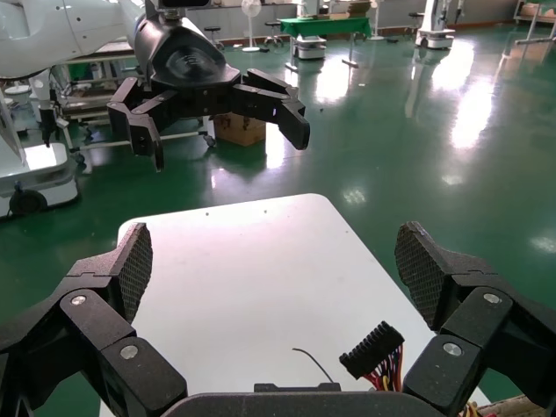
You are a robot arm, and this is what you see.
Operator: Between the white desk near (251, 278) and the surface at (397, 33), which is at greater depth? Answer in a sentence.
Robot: As for the white desk near (251, 278) and the surface at (397, 33), the farther away is the surface at (397, 33).
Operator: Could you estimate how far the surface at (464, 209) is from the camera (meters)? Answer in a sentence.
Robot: The surface at (464, 209) lies at roughly 2.34 metres from the camera.
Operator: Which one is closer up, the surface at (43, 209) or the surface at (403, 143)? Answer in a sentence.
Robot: Of the surface at (403, 143) and the surface at (43, 209), the one nearer the lens is the surface at (43, 209).
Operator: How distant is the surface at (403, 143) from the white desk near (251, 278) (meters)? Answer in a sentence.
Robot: distance from the white desk near (251, 278) to the surface at (403, 143) is roughly 2.63 metres
